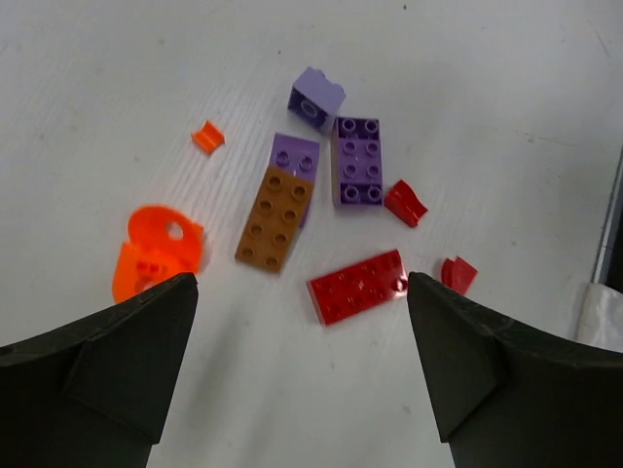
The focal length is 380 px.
measured depth of the brown plate seen at (274, 218) (cm): 23.9
depth to the surface at (205, 296) (cm): 24.7
extra camera distance the surface at (489, 32) compared to the red plate seen at (358, 286) (cm): 7.0
distance camera to the lilac brick seen at (319, 92) (cm): 24.9
